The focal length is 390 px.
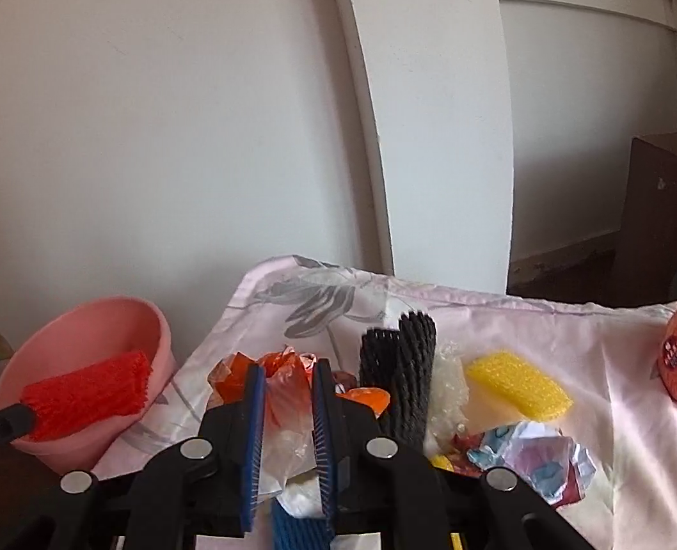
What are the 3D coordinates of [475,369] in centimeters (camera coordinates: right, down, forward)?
(10.4, 7.0, 27.9)

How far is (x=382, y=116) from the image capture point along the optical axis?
1.970 feet

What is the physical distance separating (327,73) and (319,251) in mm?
366

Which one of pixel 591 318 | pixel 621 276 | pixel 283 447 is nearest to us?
pixel 283 447

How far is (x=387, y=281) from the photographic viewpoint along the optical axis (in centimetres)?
40.5

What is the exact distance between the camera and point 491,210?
2.406ft

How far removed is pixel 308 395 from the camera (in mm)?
126

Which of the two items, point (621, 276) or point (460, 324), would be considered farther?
point (621, 276)

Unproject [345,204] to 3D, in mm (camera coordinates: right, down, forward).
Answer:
(16, -143, 790)

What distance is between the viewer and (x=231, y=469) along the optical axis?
0.072 meters

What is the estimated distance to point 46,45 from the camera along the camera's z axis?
48.1 cm

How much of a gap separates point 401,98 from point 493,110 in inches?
7.13

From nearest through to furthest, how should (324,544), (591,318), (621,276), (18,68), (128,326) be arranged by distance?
(324,544) → (591,318) → (128,326) → (18,68) → (621,276)

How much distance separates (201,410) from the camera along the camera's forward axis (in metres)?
0.306

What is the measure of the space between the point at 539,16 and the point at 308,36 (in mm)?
644

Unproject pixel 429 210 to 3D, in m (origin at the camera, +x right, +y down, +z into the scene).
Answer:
(0.169, -0.117, 0.707)

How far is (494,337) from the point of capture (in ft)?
1.084

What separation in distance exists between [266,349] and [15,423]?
23.9 cm

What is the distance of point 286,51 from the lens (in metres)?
0.612

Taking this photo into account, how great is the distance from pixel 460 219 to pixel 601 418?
0.538 meters

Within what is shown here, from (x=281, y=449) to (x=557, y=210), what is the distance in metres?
1.203

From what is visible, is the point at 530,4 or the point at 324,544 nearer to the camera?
the point at 324,544

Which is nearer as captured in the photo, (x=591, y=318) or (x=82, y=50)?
(x=591, y=318)
